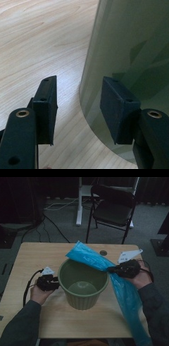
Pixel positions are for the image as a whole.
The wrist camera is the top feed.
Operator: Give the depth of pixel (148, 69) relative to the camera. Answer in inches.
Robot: 4 inches
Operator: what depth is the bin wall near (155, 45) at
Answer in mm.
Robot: 90 millimetres
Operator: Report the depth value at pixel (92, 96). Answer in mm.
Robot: 147 millimetres
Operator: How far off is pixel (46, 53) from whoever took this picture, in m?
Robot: 0.22 metres
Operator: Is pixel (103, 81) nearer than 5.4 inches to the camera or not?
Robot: yes
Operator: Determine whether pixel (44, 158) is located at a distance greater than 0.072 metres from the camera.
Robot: yes
